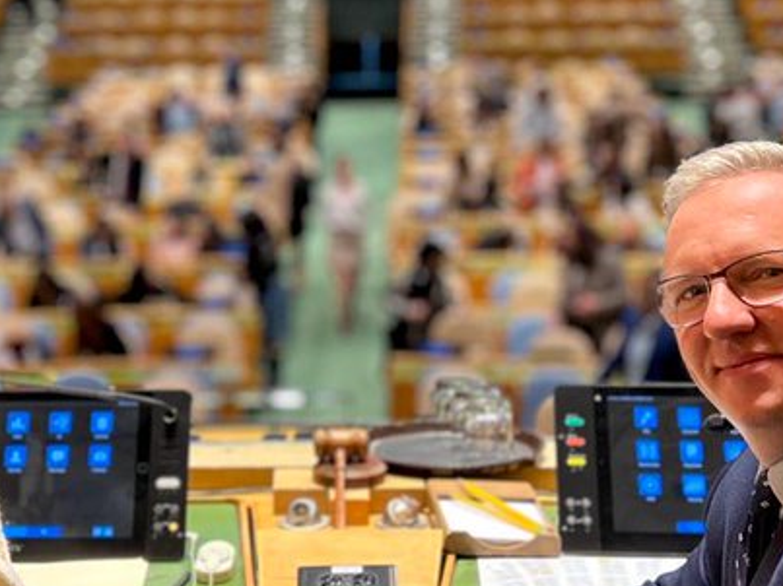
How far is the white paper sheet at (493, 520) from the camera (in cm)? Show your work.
Endpoints: (443, 523), (547, 525)
True size ≈ 17.3 cm
Size in the image = sqrt((547 - 443)^2 + (525 - 523)^2) = 104 px
Focal length ≈ 1740 px
Depth = focal length * true size / size in the image = 1740 * 17.3 / 104 = 289.4 cm
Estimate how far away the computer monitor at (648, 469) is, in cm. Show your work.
Endpoints: (554, 447), (745, 448)
True size ≈ 30.9 cm
Size in the image = sqrt((745 - 554)^2 + (448 - 447)^2) = 191 px
Depth = focal length * true size / size in the image = 1740 * 30.9 / 191 = 281.5 cm
